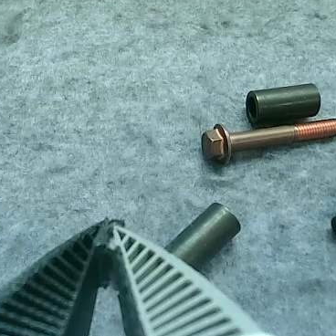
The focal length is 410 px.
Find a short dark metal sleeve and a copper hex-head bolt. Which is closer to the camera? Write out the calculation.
Short dark metal sleeve: pixel (207, 233), depth ≈ 18.2 cm
Copper hex-head bolt: pixel (270, 135), depth ≈ 21.1 cm
Comparison: 18.2 < 21.1
Answer: short dark metal sleeve
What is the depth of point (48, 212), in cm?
20.2
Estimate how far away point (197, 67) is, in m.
0.24
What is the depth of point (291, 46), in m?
0.25
